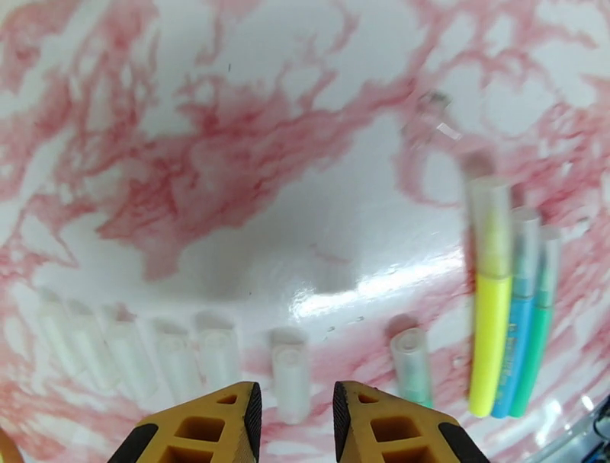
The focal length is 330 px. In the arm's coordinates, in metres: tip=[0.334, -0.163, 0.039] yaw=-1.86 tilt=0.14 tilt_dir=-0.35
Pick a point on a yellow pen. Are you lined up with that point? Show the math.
Yellow pen: pixel (490, 192)
Spot straight below the gripper: (303, 332)
Error right in the image ≈ 0.066 m
Error up in the image ≈ 0.057 m
Image right, in the arm's axes = (cos(yaw), sin(yaw)) = (cos(-1.86), sin(-1.86)) = (-0.285, -0.958)
Image up, in the arm's axes = (-sin(yaw), cos(yaw)) = (0.958, -0.285)
Move = error right * image right + error up * image up = 0.066 * (-0.285, -0.958) + 0.057 * (0.958, -0.285) = (0.036, -0.079) m
New position = tip + move = (0.334, -0.163) + (0.036, -0.079) = (0.370, -0.242) m
Length of the move = sqrt(0.036^2 + (-0.079)^2) = 0.087 m
Lined up (within 0.02 m)? 0.087 >= 0.02, so no
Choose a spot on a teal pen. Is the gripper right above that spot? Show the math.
Teal pen: pixel (526, 218)
Spot straight below the gripper: (303, 332)
Error right in the image ≈ 0.086 m
Error up in the image ≈ 0.048 m
Image right, in the arm's axes = (cos(yaw), sin(yaw)) = (cos(-1.86), sin(-1.86)) = (-0.285, -0.958)
Image up, in the arm's axes = (-sin(yaw), cos(yaw)) = (0.958, -0.285)
Move = error right * image right + error up * image up = 0.086 * (-0.285, -0.958) + 0.048 * (0.958, -0.285) = (0.021, -0.096) m
New position = tip + move = (0.334, -0.163) + (0.021, -0.096) = (0.355, -0.259) m
Length of the move = sqrt(0.021^2 + (-0.096)^2) = 0.098 m
Lined up (within 0.02 m)? 0.098 >= 0.02, so no
